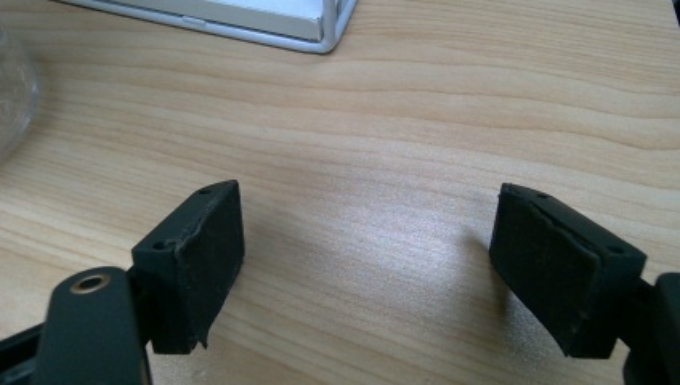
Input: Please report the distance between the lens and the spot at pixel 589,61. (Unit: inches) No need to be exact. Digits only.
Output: 6
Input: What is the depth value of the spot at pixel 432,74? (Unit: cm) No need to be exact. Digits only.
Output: 14
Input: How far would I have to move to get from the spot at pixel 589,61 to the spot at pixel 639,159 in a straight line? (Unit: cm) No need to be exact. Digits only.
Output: 5
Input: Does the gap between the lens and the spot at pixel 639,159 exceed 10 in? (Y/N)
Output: N
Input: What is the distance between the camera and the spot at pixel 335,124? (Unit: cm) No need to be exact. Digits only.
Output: 13
